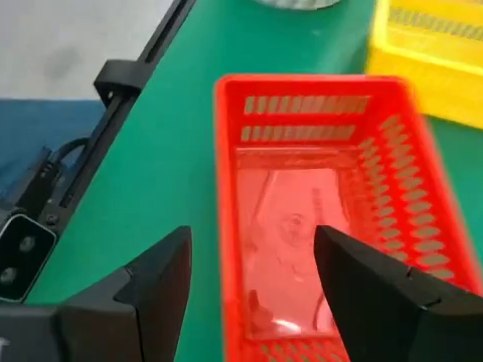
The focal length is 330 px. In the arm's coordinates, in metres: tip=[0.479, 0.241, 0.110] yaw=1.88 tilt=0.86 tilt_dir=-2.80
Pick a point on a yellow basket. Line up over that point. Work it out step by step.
Yellow basket: pixel (460, 45)
Going straight down, the gripper lands at: (247, 289)
Offset right in the picture ≈ 0.188 m
Offset up in the picture ≈ 0.197 m
Picture right, in the arm's axes = (cos(yaw), sin(yaw)) = (cos(1.88), sin(1.88)) = (-0.304, 0.953)
Picture up, in the arm's axes = (-sin(yaw), cos(yaw)) = (-0.953, -0.304)
Move = offset right × picture right + offset up × picture up = 0.188 × (-0.304, 0.953) + 0.197 × (-0.953, -0.304) = (-0.245, 0.119) m
Target = tip + move = (0.479, 0.241) + (-0.245, 0.119) = (0.234, 0.360) m
Distance to move = √((-0.245)² + 0.119²) = 0.272 m
Lined up already (within 0.02 m)? 0.272 ≥ 0.02, so no
